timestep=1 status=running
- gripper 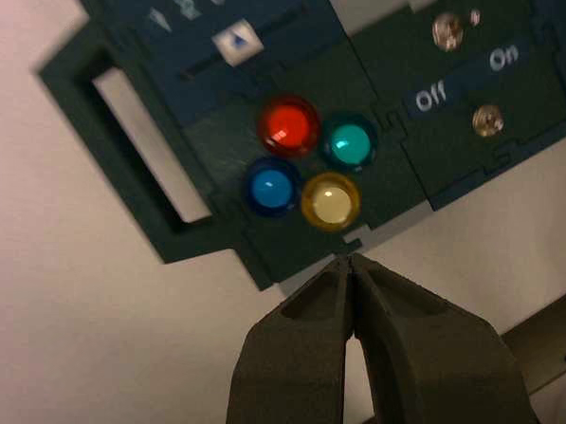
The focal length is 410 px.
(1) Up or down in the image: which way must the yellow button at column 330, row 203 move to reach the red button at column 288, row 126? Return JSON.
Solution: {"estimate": "up"}
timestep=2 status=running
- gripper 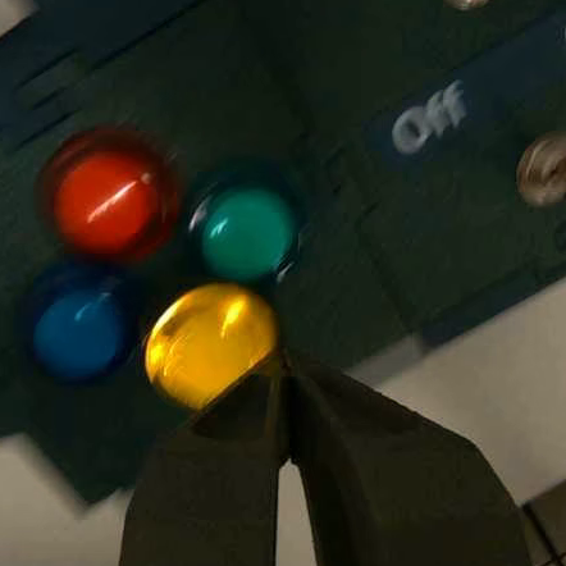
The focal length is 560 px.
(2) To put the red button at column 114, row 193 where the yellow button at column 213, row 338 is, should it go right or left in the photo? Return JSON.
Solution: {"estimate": "right"}
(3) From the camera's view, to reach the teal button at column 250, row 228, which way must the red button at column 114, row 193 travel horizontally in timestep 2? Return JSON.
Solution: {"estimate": "right"}
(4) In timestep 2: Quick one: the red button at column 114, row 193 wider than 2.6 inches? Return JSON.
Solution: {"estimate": false}
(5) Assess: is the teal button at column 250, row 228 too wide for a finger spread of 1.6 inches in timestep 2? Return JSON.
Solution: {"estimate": false}
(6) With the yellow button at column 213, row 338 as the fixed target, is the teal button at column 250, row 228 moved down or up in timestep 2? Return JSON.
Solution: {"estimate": "down"}
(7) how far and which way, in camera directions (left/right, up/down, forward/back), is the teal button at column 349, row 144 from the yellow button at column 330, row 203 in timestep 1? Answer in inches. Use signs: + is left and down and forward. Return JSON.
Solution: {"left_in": -0.4, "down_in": -1.2, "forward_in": -0.2}
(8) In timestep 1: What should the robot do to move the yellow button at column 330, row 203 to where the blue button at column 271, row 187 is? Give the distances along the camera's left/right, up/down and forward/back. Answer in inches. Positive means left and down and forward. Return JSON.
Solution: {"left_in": 1.2, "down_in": -0.3, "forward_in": -0.2}
